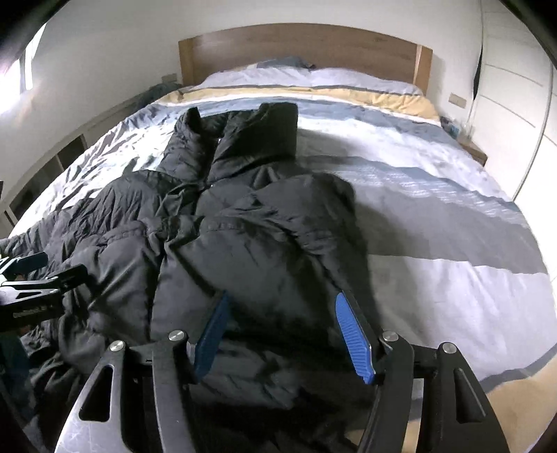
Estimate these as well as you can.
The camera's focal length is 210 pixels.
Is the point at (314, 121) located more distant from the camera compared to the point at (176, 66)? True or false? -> False.
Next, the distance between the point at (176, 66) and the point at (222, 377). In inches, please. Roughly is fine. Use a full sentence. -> A string stretched from the point at (176, 66) to the point at (222, 377) would measure 76 inches.
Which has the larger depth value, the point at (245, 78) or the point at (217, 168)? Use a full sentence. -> Looking at the point at (245, 78) and the point at (217, 168), the one further back is the point at (245, 78).
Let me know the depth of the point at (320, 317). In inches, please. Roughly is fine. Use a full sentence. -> The camera sees the point at (320, 317) at a depth of 5 inches.
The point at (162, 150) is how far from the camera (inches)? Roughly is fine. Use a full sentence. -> Judging by eye, the point at (162, 150) is 20 inches from the camera.
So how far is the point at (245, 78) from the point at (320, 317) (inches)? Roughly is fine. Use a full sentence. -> The actual distance between the point at (245, 78) and the point at (320, 317) is close to 52 inches.
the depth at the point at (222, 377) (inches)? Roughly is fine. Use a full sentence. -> Judging by eye, the point at (222, 377) is 4 inches from the camera.
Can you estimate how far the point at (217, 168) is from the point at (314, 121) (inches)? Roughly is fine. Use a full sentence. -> The real-world distance between the point at (314, 121) and the point at (217, 168) is approximately 17 inches.
